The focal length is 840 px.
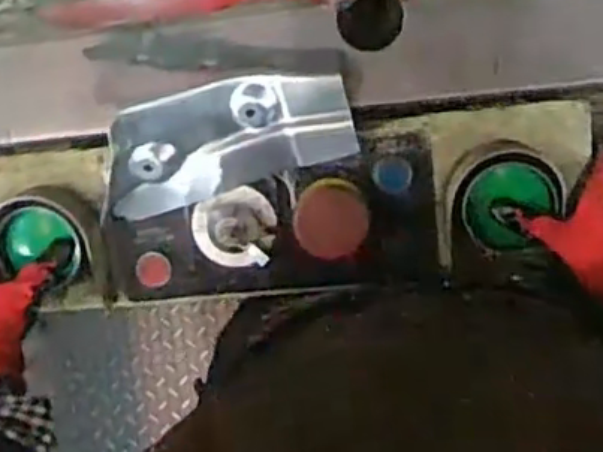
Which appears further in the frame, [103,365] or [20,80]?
[103,365]

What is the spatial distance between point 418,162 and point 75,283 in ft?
0.96

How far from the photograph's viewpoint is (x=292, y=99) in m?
0.63

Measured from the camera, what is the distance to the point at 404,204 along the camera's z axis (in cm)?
65.6

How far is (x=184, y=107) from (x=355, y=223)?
15.8cm

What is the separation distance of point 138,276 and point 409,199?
0.22 metres

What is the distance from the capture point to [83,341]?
1402mm

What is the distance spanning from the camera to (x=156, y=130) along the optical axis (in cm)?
63.4

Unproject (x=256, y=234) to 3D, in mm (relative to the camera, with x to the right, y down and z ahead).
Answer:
(-36, 7, 668)

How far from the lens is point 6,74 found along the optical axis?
72.7cm

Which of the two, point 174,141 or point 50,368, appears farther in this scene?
point 50,368

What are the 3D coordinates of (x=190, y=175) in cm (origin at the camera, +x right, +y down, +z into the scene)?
(-8.5, -3.9, 64.9)

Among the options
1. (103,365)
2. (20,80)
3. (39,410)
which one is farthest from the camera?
(103,365)

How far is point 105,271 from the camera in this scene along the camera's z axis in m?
0.68

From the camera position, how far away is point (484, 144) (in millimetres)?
650

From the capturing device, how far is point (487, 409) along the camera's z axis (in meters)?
0.66

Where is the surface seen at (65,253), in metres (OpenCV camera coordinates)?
(-0.187, 0.022, 0.663)

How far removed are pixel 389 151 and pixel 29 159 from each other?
0.29 metres

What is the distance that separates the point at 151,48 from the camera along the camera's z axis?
637 mm

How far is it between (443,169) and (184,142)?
0.20m

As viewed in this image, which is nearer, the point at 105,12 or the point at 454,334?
the point at 105,12

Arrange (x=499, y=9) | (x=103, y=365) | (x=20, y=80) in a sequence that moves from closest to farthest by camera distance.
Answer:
(x=499, y=9), (x=20, y=80), (x=103, y=365)

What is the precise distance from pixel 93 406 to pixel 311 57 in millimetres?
934
